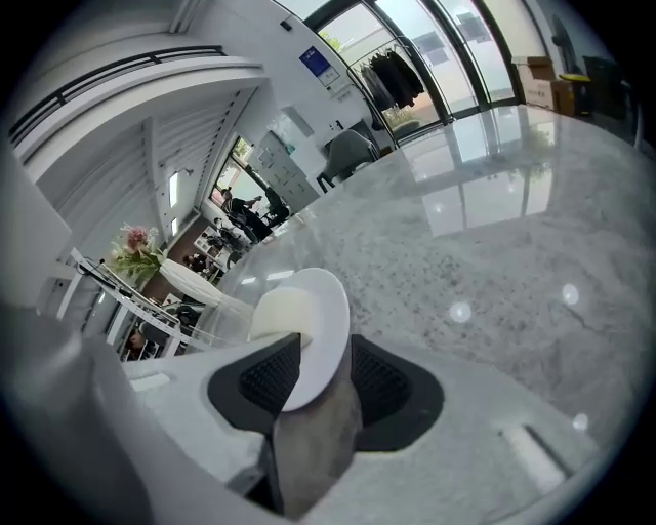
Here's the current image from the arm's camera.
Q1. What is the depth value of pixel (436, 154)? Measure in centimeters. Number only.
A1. 19.2

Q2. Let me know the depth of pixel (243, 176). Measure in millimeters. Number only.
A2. 3717

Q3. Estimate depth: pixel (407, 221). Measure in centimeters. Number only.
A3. 15.6

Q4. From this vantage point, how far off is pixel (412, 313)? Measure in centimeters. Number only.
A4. 9.9

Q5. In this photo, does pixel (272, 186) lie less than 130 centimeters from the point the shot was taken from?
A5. Nope.

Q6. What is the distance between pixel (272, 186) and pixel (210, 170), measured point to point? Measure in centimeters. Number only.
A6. 235.2

